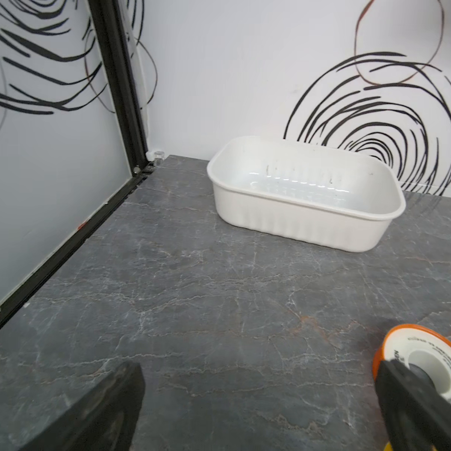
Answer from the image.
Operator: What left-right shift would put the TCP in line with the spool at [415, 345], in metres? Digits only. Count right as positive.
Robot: +0.131
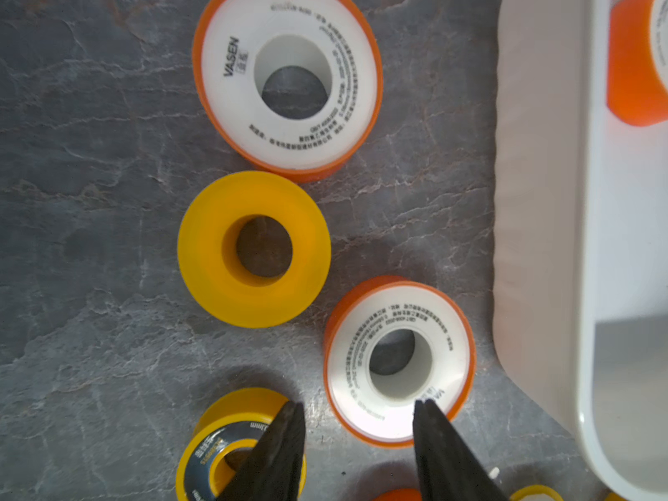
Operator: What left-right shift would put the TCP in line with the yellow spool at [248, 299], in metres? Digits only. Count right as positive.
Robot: -0.043
